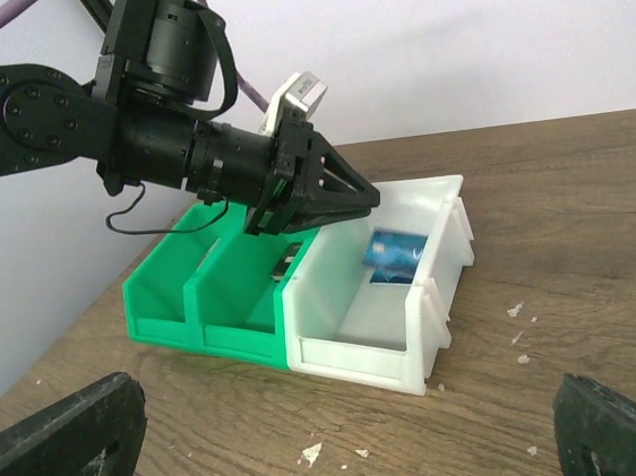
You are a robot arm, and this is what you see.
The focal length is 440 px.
Q1. The white bin @ (355, 330) doesn't move. Which direction in the frame, up or down, does the blue VIP card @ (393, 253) have to travel to reach it?
A1. Down

Q2. Which sideways direction should the gripper take to stay clear of the blue VIP card?
A2. Left

Q3. With a forward move of 200 millimetres, do the fingertips end up short of where they'd be level with the blue VIP card?
A3. Yes

